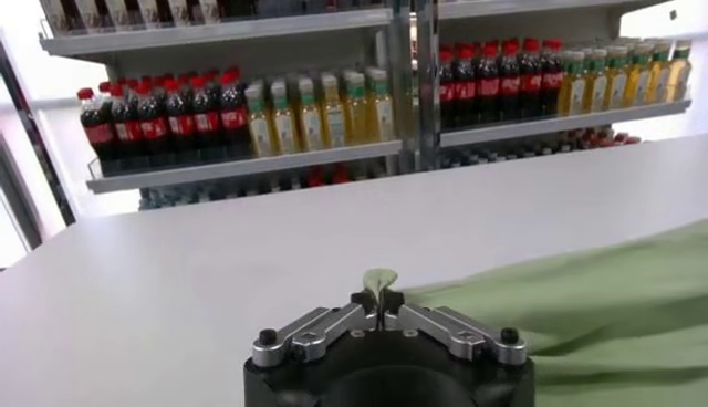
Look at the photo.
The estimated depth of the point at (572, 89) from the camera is 1.13 meters.
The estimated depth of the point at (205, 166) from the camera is 1.03 meters.
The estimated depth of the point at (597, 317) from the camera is 0.24 meters.
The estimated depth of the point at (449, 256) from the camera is 0.35 meters.
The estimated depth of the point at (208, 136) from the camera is 1.02 meters.
